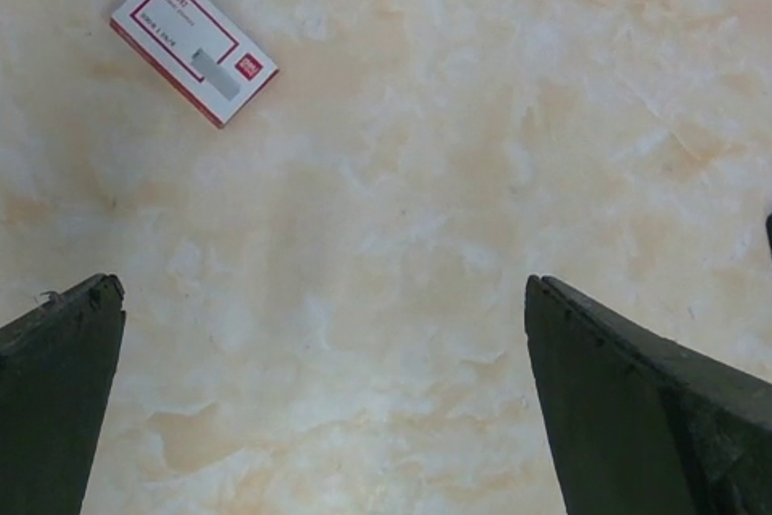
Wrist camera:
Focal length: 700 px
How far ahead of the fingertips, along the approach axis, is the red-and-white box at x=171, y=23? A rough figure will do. Roughly 0.18 m ahead of the tips.
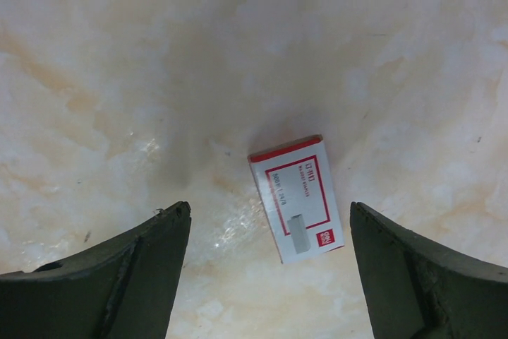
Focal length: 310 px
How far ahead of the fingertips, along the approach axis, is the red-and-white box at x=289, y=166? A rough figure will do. Roughly 0.02 m ahead of the tips.
